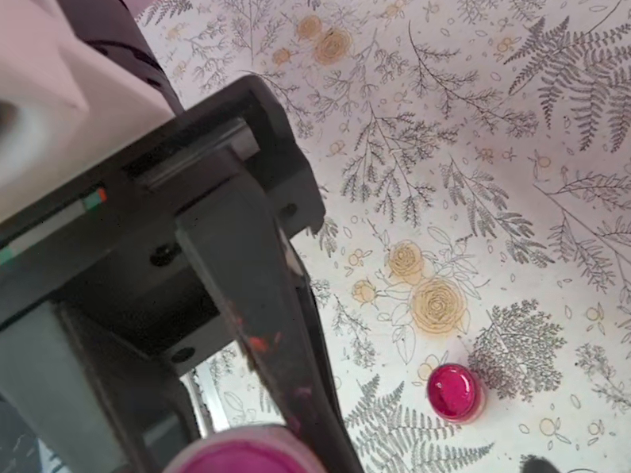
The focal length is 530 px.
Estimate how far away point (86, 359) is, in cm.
11.6
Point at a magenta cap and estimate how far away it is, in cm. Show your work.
Pixel: (456, 393)
Endpoints: (427, 393), (485, 393)
Span in pixels = 485 - 427 = 58 px
Physical span: about 3.5 cm
Distance = focal length * physical span / span in pixels = 530 * 3.5 / 58 = 32.0 cm
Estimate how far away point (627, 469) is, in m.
0.306
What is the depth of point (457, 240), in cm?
39.9
